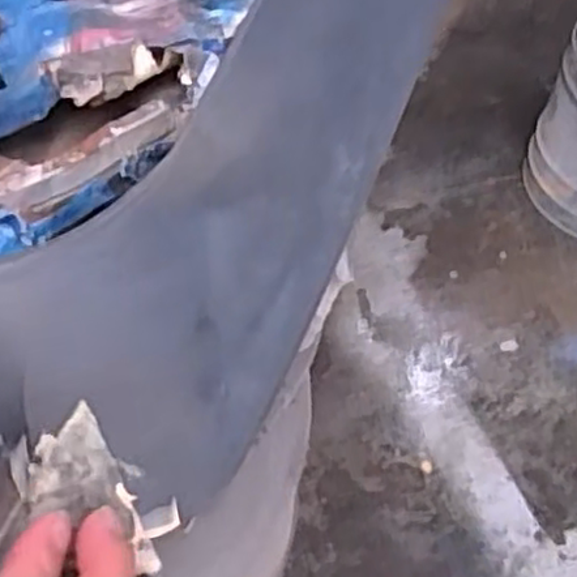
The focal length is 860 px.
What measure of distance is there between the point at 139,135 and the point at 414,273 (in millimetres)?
1064

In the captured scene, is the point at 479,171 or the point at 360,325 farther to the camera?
the point at 479,171

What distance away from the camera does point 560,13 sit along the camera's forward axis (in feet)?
5.447

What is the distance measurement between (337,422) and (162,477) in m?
0.947

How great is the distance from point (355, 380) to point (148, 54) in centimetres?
95.2

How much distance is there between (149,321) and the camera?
266 millimetres

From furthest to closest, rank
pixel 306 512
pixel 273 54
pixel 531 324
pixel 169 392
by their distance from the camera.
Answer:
pixel 531 324
pixel 306 512
pixel 273 54
pixel 169 392

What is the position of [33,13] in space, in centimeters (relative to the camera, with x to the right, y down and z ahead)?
(-11.1, -11.9, 37.8)

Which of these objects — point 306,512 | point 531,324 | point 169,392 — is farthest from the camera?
point 531,324

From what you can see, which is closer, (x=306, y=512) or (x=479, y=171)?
(x=306, y=512)

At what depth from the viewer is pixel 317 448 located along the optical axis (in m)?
1.180

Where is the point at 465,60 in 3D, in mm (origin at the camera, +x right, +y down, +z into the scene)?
(339, -436, 1617)

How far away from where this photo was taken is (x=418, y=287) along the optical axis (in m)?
1.328

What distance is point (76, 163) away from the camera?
0.297m

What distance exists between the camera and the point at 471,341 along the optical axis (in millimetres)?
1270

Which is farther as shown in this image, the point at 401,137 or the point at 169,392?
the point at 401,137

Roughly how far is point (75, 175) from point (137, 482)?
107mm

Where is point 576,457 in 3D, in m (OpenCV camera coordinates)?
(0.393, 0.231, 1.163)

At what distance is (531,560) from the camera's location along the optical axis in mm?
1083

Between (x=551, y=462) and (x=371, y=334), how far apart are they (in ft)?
1.028

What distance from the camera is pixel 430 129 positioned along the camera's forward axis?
1529 mm

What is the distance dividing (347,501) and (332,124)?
0.872m

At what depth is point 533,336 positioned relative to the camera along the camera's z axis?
4.126 feet
